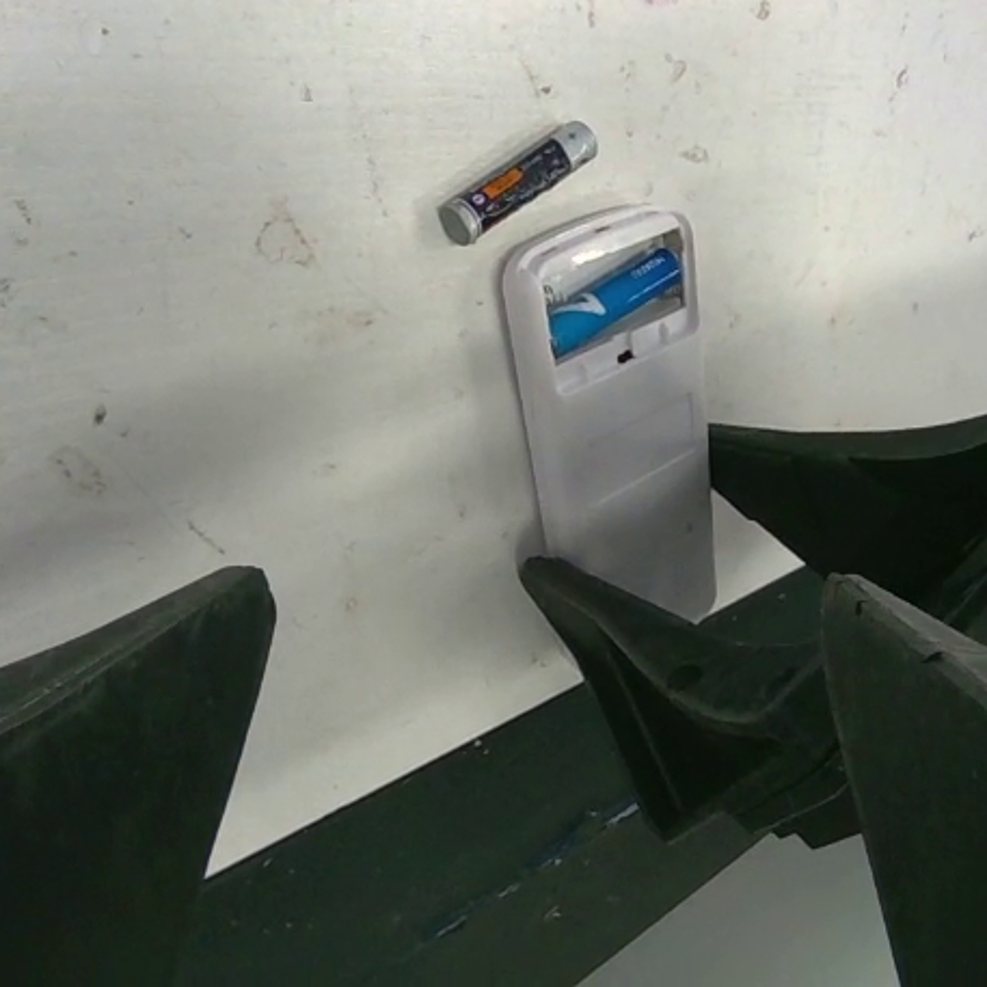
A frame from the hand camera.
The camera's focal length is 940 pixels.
If y coordinates were measured upward from the bottom edge of the photo, which of the blue battery at (584, 316) or the dark battery at (564, 150) would have the larger y?
Answer: the dark battery
If this photo were flipped upside down, would the blue battery at (584, 316) appear above the dark battery at (564, 150)?
Answer: yes
